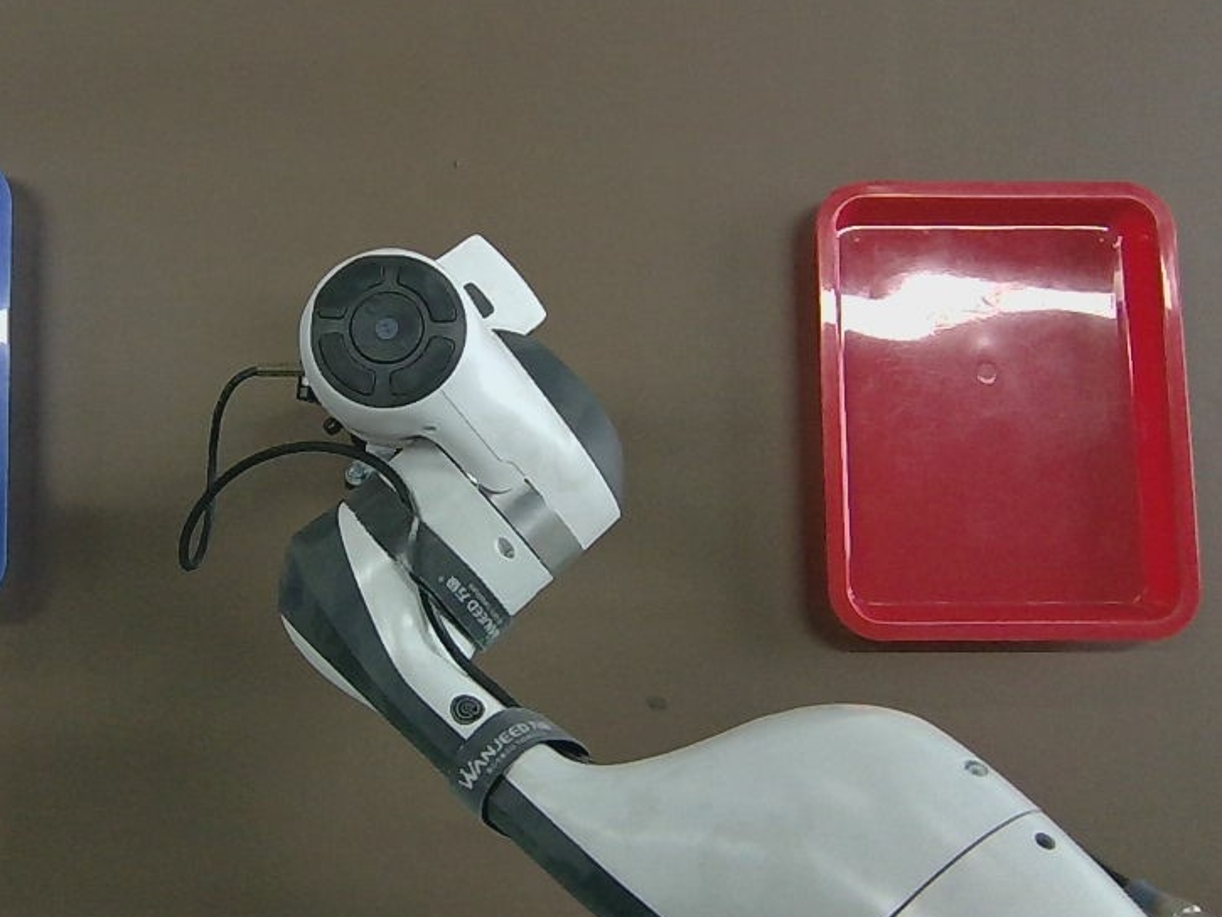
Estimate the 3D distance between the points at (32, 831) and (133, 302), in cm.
38.9
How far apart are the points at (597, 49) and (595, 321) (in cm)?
21.1
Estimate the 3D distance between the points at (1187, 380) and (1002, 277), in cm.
14.7
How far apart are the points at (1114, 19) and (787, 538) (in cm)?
47.8
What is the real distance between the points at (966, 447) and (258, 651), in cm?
54.0
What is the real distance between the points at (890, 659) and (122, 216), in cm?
65.9
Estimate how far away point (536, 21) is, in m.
0.892
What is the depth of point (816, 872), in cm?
38.2
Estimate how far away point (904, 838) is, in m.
0.374
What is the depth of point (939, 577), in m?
0.843
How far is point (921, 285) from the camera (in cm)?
87.2
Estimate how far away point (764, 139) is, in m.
0.884
